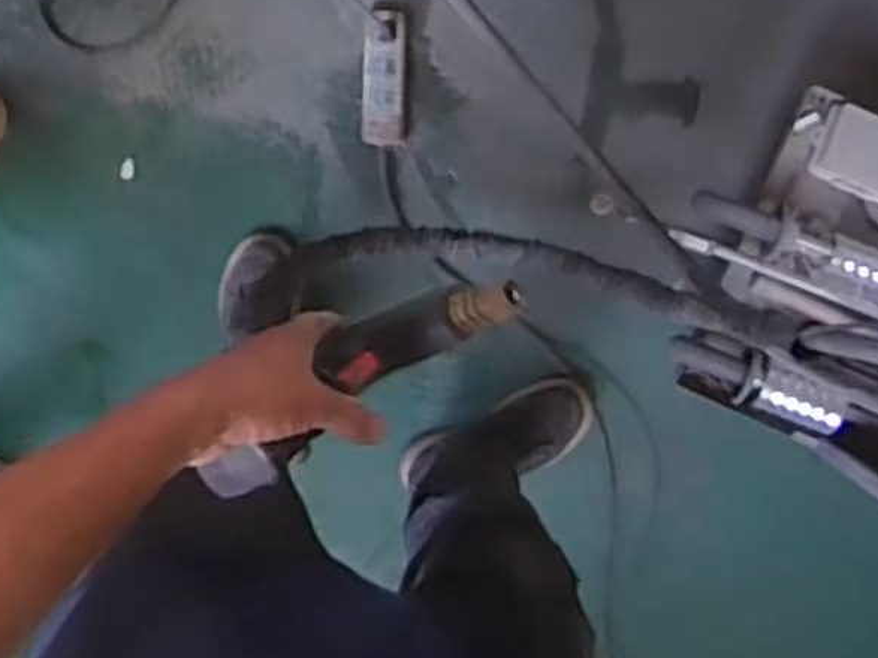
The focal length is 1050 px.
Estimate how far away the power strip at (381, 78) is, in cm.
138.1
